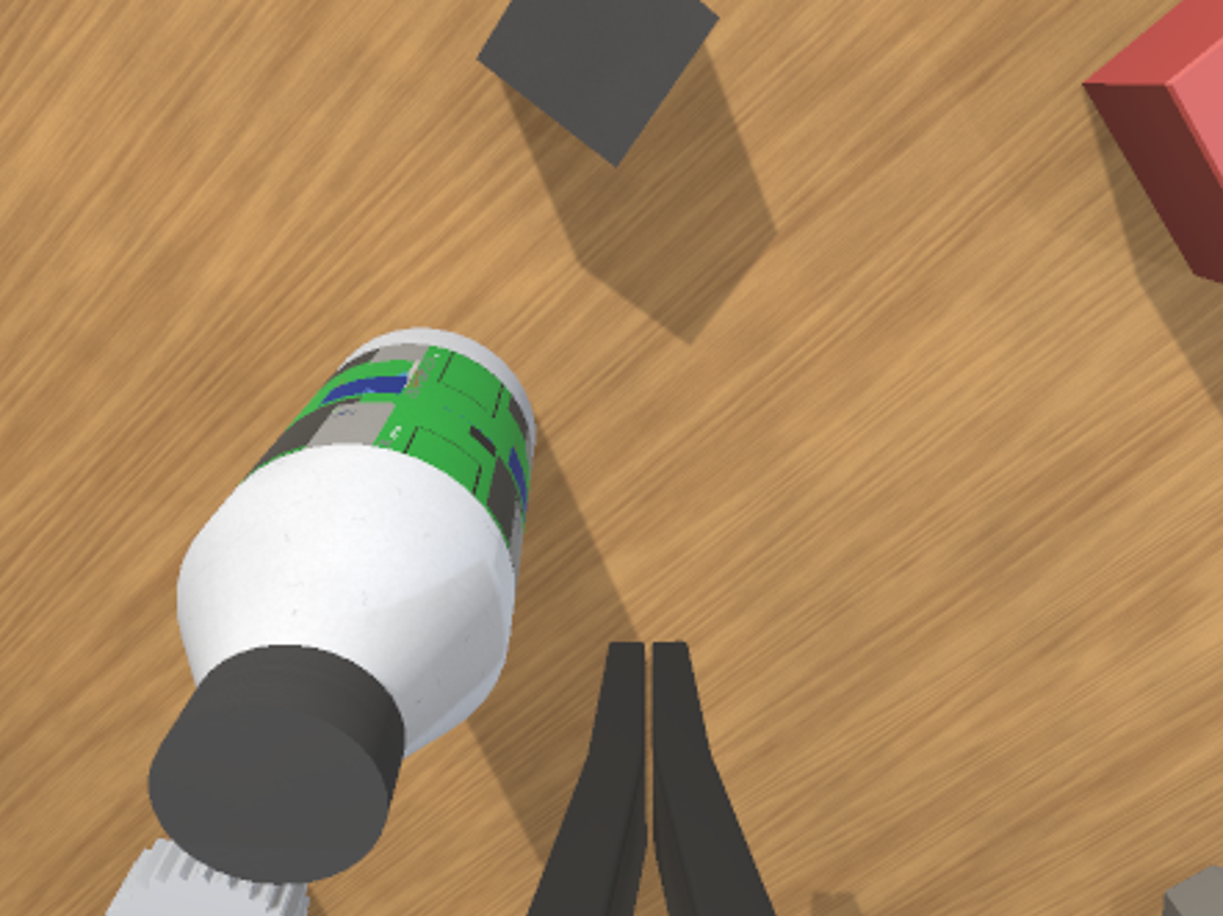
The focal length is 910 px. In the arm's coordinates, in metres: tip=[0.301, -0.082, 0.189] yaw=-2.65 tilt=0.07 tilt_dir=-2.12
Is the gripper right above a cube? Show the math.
Cube: pixel (596, 62)
Where the gripper would land: (621, 437)
Error right in the picture: about -0.003 m
Error up in the picture: about 0.089 m
Picture right, in the arm's axes = (cos(yaw), sin(yaw)) = (cos(-2.65), sin(-2.65)) = (-0.882, -0.472)
Picture up, in the arm's axes = (-sin(yaw), cos(yaw)) = (0.472, -0.882)
Move = error right * picture right + error up * picture up = -0.003 * (-0.882, -0.472) + 0.089 * (0.472, -0.882) = (0.045, -0.077) m
Goal = tip + move = (0.301, -0.082) + (0.045, -0.077) = (0.346, -0.159) m
Distance to move = sqrt(0.045^2 + (-0.077)^2) = 0.089 m
Lined up (within 0.02 m)? 0.089 >= 0.02, so no
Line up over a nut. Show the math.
Nut: pixel (1216, 909)
Where the gripper would land: (621, 437)
Error right in the picture: about 0.197 m
Error up in the picture: about -0.172 m
Picture right, in the arm's axes = (cos(yaw), sin(yaw)) = (cos(-2.65), sin(-2.65)) = (-0.882, -0.472)
Picture up, in the arm's axes = (-sin(yaw), cos(yaw)) = (0.472, -0.882)
Move = error right * picture right + error up * picture up = 0.197 * (-0.882, -0.472) + (-0.172) * (0.472, -0.882) = (-0.255, 0.059) m
Goal = tip + move = (0.301, -0.082) + (-0.255, 0.059) = (0.046, -0.023) m
Distance to move = sqrt((-0.255)^2 + 0.059^2) = 0.262 m
Already lined up (within 0.02 m)? 0.262 >= 0.02, so no
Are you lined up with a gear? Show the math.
Gear: pixel (206, 900)
Where the gripper would land: (621, 437)
Error right in the picture: about -0.132 m
Error up in the picture: about -0.140 m
Picture right, in the arm's axes = (cos(yaw), sin(yaw)) = (cos(-2.65), sin(-2.65)) = (-0.882, -0.472)
Picture up, in the arm's axes = (-sin(yaw), cos(yaw)) = (0.472, -0.882)
Move = error right * picture right + error up * picture up = -0.132 * (-0.882, -0.472) + (-0.140) * (0.472, -0.882) = (0.050, 0.186) m
Goal = tip + move = (0.301, -0.082) + (0.050, 0.186) = (0.351, 0.104) m
Distance to move = sqrt(0.050^2 + 0.186^2) = 0.193 m
Lined up (within 0.02 m)? 0.193 >= 0.02, so no
